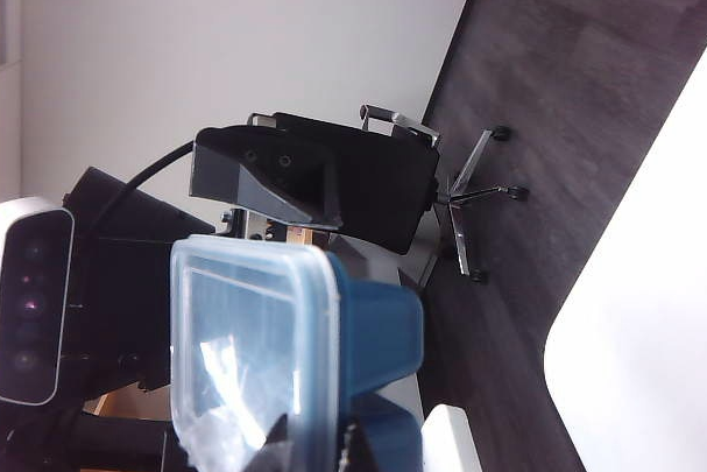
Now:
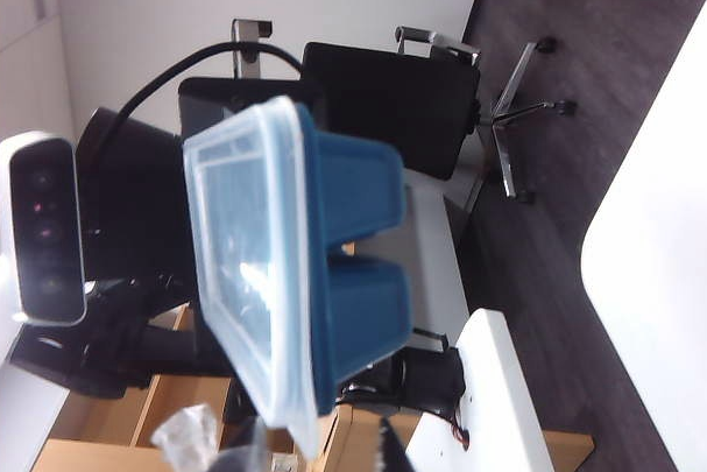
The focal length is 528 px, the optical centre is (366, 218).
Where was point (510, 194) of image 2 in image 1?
[464, 272]
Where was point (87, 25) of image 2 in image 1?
[50, 75]
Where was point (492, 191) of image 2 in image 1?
[446, 268]
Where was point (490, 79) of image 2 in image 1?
[448, 160]
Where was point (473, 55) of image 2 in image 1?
[433, 137]
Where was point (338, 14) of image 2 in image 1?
[305, 87]
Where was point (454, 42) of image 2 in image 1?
[415, 123]
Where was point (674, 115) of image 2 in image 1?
[636, 228]
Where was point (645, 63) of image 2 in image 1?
[593, 159]
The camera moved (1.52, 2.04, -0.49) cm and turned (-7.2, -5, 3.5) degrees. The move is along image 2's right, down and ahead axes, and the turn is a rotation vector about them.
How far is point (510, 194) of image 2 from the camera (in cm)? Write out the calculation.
Match in image 1: (464, 272)
Lens distortion: small
Corrected for the turn = (464, 272) rotated by (7.2, 5, -3.5) degrees = (513, 198)
Shift in y = 198 - 194 = 4 px, too small to triangulate
Depth ~ 218.9 cm
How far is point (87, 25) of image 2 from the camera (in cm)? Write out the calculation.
Match in image 1: (50, 75)
Lens distortion: small
Corrected for the turn = (50, 75) rotated by (7.2, 5, -3.5) degrees = (89, 28)
Shift in y = 28 - 25 = 3 px, too small to triangulate
Depth ~ 321.6 cm
